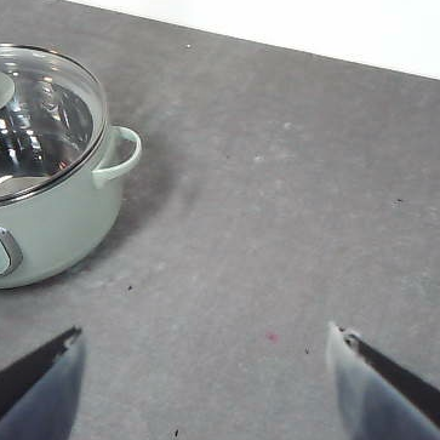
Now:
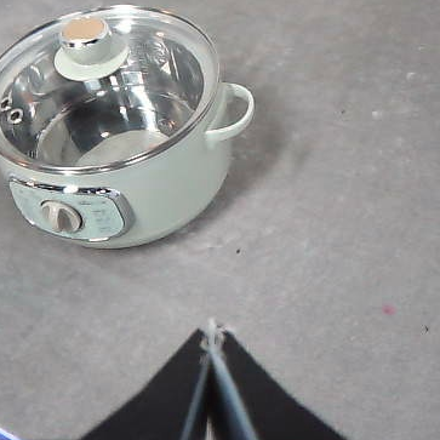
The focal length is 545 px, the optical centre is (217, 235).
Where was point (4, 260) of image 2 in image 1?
out of view
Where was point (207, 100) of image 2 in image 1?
[95, 139]
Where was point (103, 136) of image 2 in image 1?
out of view
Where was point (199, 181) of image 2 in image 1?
[89, 219]
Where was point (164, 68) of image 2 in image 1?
[53, 113]
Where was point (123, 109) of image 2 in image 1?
[12, 152]
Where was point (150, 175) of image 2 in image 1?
[38, 211]
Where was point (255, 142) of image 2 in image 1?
[146, 184]
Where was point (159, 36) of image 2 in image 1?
[48, 82]
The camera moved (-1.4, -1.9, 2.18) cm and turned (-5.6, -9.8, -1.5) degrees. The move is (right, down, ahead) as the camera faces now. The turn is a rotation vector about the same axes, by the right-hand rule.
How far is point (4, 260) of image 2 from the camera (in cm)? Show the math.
Match in image 1: out of view, so can't triangulate
Depth by eye ≈ 58.3 cm
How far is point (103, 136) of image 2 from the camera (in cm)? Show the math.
Match in image 1: out of view, so can't triangulate
Depth by eye ≈ 63.6 cm
